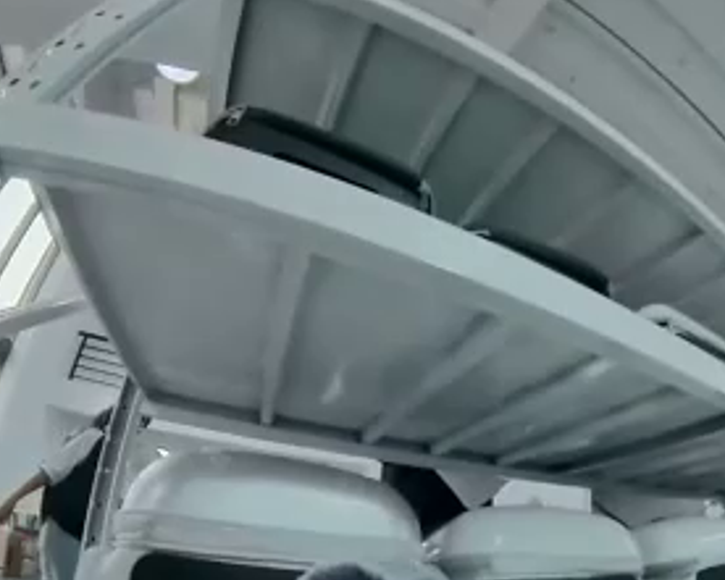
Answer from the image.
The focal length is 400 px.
<question>Find which of the point at (242,122) and the point at (510,303) lies farther from the camera.</question>
<answer>point at (242,122)</answer>
<question>Let me know the depth of the point at (484,266). Use inches.</question>
<answer>11.8</answer>
<question>Which object, the point at (426,150) or the point at (461,408), has more distance to the camera?</question>
<answer>point at (426,150)</answer>
<question>Please tell me the depth of the point at (219,321) as seen from the camera. Use inches.</question>
<answer>18.2</answer>
